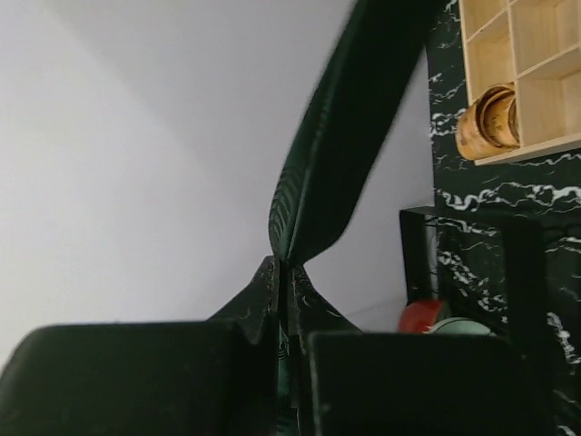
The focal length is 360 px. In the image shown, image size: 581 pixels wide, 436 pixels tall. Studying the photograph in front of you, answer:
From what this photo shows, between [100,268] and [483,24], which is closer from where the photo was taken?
[483,24]

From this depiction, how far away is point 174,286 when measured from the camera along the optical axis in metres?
0.61

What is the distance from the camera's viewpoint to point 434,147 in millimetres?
642

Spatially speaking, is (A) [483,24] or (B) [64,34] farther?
(B) [64,34]

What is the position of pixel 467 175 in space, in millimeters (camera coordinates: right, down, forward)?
(275, -71, 552)

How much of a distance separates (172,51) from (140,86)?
7.7 centimetres

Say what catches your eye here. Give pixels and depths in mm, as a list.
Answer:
- fabric (345, 136): 120 mm

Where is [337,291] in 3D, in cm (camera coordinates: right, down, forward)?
(8.5, 13.0, 66.2)

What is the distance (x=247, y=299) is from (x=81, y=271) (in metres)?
0.59

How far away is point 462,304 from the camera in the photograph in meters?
0.60

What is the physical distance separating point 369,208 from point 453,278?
191mm

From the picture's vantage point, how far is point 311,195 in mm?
126

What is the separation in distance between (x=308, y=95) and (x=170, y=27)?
24.8cm

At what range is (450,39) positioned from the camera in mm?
552

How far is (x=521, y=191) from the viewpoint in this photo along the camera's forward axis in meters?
0.44

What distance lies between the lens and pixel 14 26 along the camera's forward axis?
534 millimetres

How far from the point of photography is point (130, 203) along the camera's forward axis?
1.903 ft

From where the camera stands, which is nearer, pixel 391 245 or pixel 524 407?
pixel 524 407
